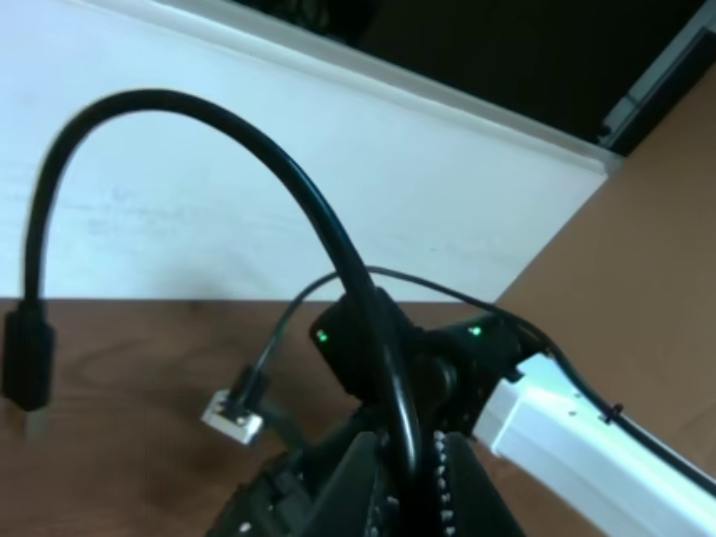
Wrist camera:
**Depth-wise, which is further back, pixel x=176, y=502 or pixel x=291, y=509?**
pixel x=176, y=502

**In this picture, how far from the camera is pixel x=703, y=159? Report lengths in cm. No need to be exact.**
83

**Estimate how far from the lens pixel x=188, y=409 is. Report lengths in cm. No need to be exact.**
64

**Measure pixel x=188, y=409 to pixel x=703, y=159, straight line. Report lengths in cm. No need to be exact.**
85

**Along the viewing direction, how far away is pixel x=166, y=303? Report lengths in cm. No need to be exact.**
74

